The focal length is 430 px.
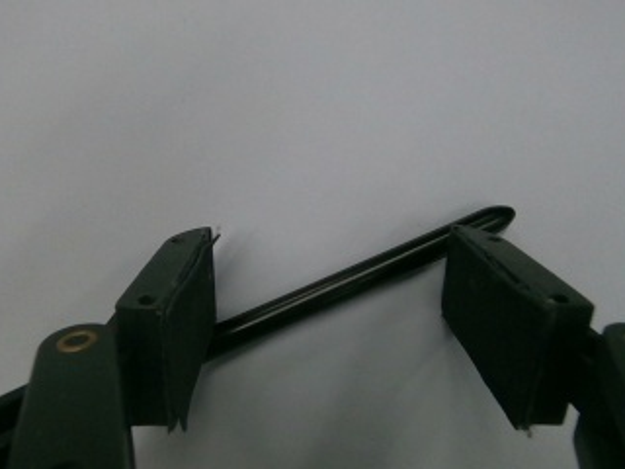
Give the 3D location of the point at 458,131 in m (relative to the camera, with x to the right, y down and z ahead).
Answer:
(0.041, -0.029, 0.124)

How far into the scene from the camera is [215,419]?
99mm

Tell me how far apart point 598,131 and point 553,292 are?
82 mm

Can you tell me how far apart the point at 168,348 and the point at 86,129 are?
0.087 metres

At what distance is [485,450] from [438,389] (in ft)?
0.053

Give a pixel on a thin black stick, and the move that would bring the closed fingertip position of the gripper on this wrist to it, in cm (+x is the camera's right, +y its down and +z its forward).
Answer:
[331,284], offset (0.2, 0.5, -0.8)

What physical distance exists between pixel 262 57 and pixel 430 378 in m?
0.103

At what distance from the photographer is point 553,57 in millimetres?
132

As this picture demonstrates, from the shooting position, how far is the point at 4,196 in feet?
0.375

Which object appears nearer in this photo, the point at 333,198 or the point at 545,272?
the point at 545,272

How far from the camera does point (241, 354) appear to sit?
0.103 metres

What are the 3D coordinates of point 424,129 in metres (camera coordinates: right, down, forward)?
(0.032, -0.030, 0.124)

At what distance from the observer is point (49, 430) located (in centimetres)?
4.7

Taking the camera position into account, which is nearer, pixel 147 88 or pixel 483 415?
pixel 483 415

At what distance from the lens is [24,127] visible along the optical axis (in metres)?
0.121

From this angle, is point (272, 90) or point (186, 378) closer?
point (186, 378)

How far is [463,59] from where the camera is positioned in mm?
132

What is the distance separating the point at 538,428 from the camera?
10.0 centimetres
